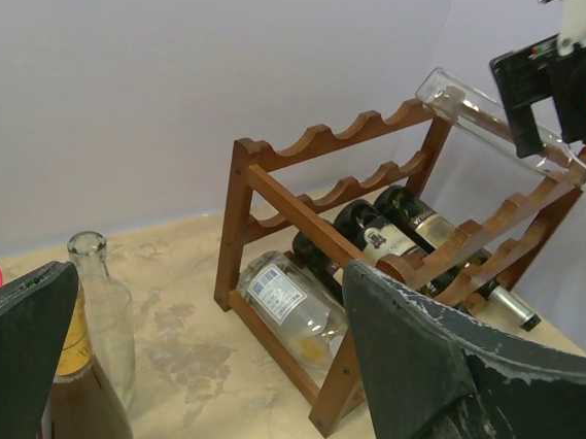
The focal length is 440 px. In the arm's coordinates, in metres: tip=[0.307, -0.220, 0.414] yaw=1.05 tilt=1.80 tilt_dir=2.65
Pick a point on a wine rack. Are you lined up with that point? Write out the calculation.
Wine rack: pixel (335, 398)
Where the gripper would land if lowered straight down: below the image
Gap right in the image ≈ 0.153 m
Gap up in the image ≈ 0.156 m
Image right, in the arm's axes = (cos(yaw), sin(yaw)) = (cos(1.05), sin(1.05)) = (0.498, 0.867)
Image up, in the arm's axes = (-sin(yaw), cos(yaw)) = (-0.867, 0.498)
Move = gap right × image right + gap up × image up = 0.153 × (0.498, 0.867) + 0.156 × (-0.867, 0.498) = (-0.059, 0.210) m
Goal = tip + move = (0.307, -0.220) + (-0.059, 0.210) = (0.248, -0.010) m
Distance to move = √((-0.059)² + 0.210²) = 0.218 m
Lined up (within 0.02 m)? 0.218 ≥ 0.02, so no
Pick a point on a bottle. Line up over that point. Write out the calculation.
Bottle: pixel (280, 290)
Where the gripper would land if lowered straight down: below the image
Gap right in the image ≈ 0.103 m
Gap up in the image ≈ 0.290 m
Image right, in the arm's axes = (cos(yaw), sin(yaw)) = (cos(1.05), sin(1.05)) = (0.498, 0.867)
Image up, in the arm's axes = (-sin(yaw), cos(yaw)) = (-0.867, 0.498)
Move = gap right × image right + gap up × image up = 0.103 × (0.498, 0.867) + 0.290 × (-0.867, 0.498) = (-0.200, 0.234) m
Goal = tip + move = (0.307, -0.220) + (-0.200, 0.234) = (0.107, 0.014) m
Distance to move = √((-0.200)² + 0.234²) = 0.308 m
Lined up to begin with (within 0.02 m)? 0.308 ≥ 0.02, so no
